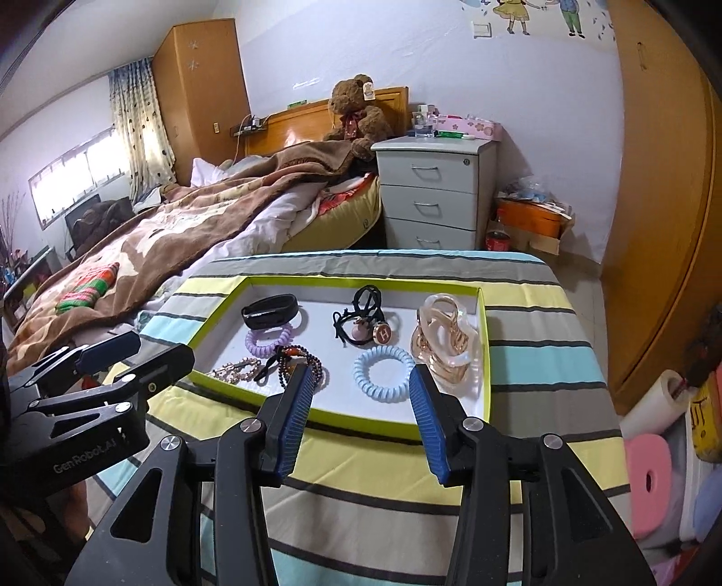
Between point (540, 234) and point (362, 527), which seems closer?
point (362, 527)

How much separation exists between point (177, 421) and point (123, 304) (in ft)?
1.684

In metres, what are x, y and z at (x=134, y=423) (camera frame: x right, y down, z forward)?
(-0.086, 0.046, 0.072)

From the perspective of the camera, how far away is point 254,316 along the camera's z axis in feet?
0.907

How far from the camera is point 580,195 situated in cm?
90.0

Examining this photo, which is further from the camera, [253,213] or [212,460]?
[253,213]

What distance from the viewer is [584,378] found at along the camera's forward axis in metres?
0.184

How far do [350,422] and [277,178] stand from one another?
3.476 feet

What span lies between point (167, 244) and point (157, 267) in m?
0.136

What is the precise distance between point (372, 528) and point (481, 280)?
0.939 feet

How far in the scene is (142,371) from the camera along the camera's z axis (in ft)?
0.342

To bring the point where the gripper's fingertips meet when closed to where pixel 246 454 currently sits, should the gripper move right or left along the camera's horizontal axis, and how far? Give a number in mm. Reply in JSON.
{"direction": "left", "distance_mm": 32}

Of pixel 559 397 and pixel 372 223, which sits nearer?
pixel 559 397

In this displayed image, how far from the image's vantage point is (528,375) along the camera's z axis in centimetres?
20.4

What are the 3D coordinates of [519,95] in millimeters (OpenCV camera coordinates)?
(709, -915, 814)

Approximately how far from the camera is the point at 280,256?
436 millimetres

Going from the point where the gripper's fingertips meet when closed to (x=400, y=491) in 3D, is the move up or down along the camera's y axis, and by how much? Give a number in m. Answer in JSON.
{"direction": "down", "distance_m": 0.089}

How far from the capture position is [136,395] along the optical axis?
88mm

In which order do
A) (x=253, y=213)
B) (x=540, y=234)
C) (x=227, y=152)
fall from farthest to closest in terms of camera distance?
(x=227, y=152) → (x=540, y=234) → (x=253, y=213)

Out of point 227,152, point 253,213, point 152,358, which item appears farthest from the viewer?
point 227,152

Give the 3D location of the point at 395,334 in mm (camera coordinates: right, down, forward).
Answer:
(36, 31, 267)

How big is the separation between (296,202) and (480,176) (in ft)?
2.059

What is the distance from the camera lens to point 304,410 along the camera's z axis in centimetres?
10.0

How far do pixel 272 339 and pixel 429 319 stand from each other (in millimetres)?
161

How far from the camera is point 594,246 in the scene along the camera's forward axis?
3.185ft

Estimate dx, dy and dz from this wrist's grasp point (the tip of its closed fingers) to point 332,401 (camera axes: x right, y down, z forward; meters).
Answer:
(-0.023, 0.044, 0.087)

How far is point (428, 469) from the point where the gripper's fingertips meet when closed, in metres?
0.097
